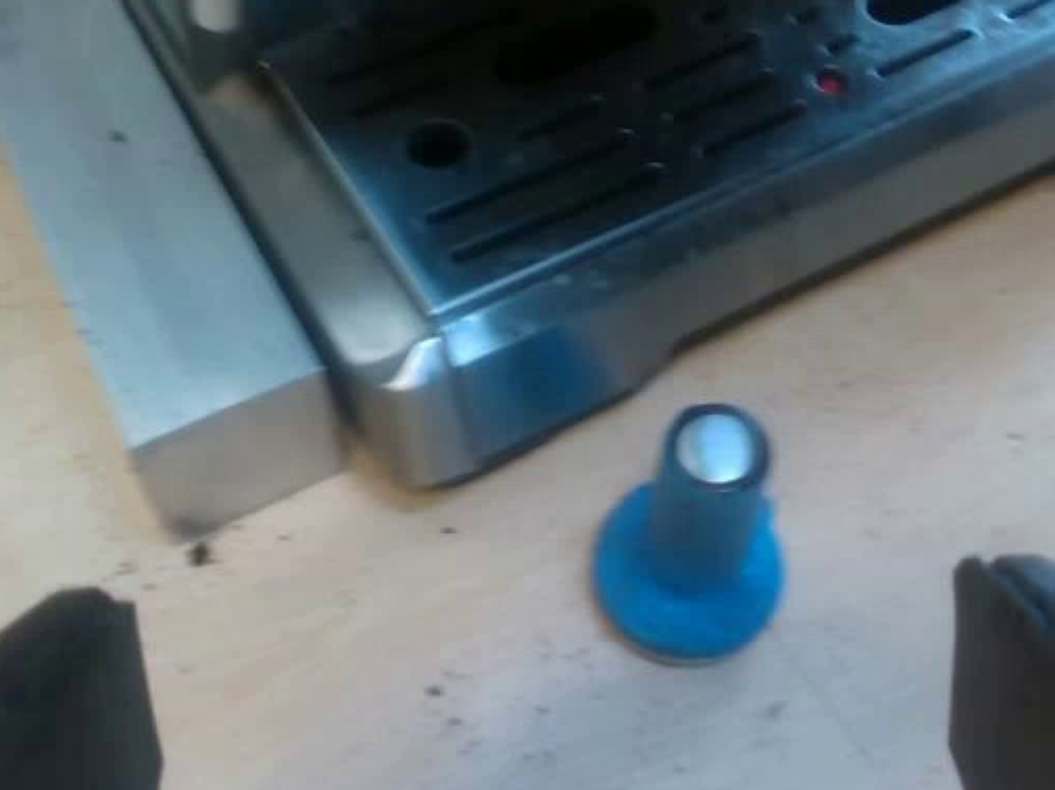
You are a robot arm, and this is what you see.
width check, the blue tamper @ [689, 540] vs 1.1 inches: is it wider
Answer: yep
